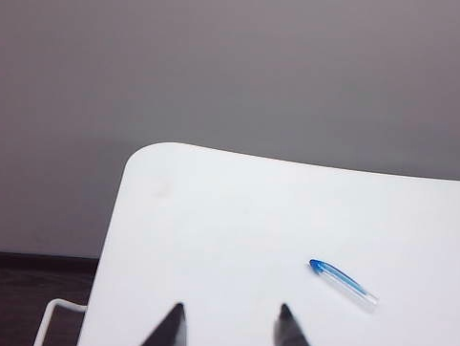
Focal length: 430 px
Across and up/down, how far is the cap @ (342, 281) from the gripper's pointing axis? Move 6.6 centimetres to the right and 20.0 centimetres down.
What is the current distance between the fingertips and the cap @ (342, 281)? I'd put it at 29.3 centimetres.
